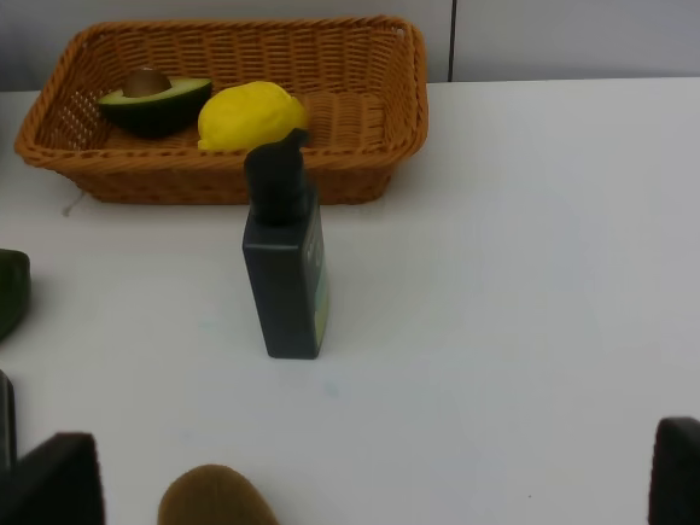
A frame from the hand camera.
Estimate the distance between the camera and the dark grey bottle @ [283, 267].
A) 15.3 in B) 83.1 in C) 47.3 in D) 26.9 in
Answer: A) 15.3 in
what depth is the surface at [53, 325] at
A) 19.5 in B) 9.0 in C) 13.3 in
Answer: A) 19.5 in
Quick one: depth of the surface at [99, 381]?
A) 18.1 in B) 8.8 in C) 37.3 in
Answer: A) 18.1 in
In terms of depth, which comes first from the camera: the surface at [221, 112] or the surface at [540, 369]?
A) the surface at [221, 112] B) the surface at [540, 369]
Answer: B) the surface at [540, 369]
Which of the surface at [523, 474] and the surface at [458, 249] is at the greater distance from the camera?
A) the surface at [458, 249] B) the surface at [523, 474]
Answer: A) the surface at [458, 249]
